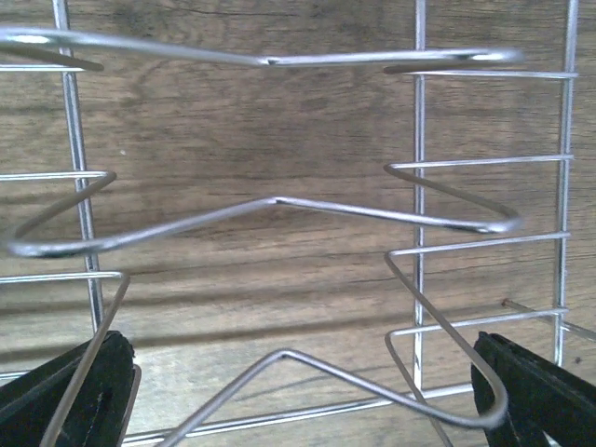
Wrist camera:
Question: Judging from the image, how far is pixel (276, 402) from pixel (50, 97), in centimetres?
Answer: 14.8 cm

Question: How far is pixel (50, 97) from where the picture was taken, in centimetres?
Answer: 12.7 cm

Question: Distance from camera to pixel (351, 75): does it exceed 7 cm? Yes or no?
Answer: yes

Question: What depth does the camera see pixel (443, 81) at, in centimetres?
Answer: 15.3 cm

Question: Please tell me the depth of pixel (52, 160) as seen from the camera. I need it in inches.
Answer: 5.1 in

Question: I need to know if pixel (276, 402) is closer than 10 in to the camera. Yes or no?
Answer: yes

